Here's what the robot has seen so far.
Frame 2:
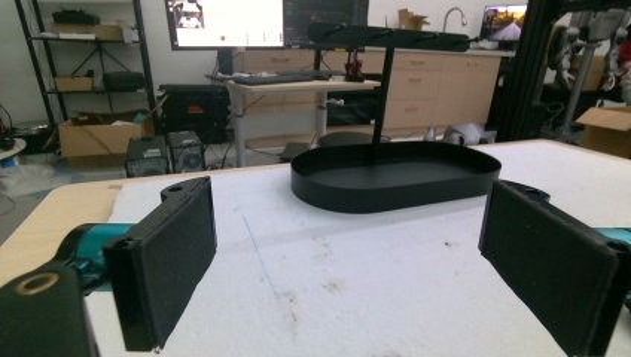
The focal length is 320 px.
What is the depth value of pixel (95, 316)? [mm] It's about 214 mm away.
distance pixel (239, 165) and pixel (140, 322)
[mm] Around 1918 mm.
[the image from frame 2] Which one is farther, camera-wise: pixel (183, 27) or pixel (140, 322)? My answer is pixel (183, 27).
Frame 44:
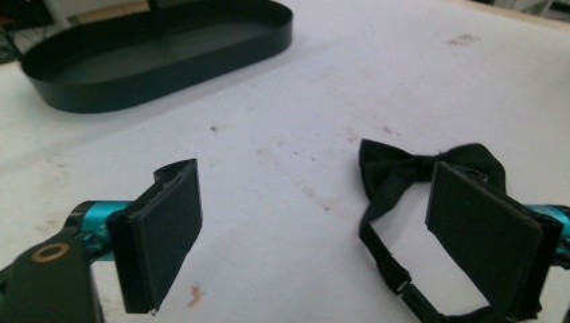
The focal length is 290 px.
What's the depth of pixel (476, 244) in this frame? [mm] Somewhere near 78 mm.
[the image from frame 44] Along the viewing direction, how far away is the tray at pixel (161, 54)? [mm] About 346 mm from the camera.
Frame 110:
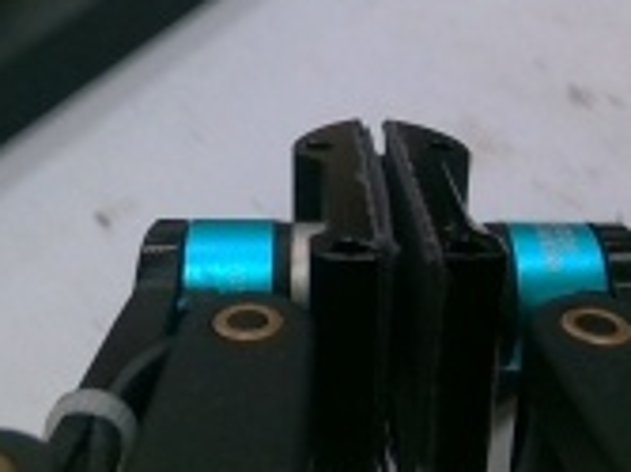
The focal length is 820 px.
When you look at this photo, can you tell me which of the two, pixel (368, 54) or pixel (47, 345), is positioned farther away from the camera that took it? Pixel (368, 54) is farther.
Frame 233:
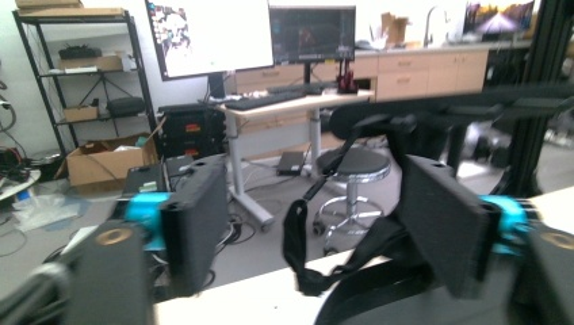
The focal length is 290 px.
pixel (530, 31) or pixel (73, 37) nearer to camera Pixel (73, 37) is closer to the camera.
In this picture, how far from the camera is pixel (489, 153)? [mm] Its depth is about 2077 mm.
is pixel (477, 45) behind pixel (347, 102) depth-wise Yep
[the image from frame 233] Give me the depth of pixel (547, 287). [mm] Its depth is about 57 mm.
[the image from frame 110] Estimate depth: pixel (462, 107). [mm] Estimated at 238 mm.
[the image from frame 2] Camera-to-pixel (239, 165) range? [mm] Depth: 1932 mm.
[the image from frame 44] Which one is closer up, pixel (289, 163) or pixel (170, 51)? Pretty sure it's pixel (289, 163).
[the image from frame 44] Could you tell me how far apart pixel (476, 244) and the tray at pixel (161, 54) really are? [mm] Somewhere around 366 mm.
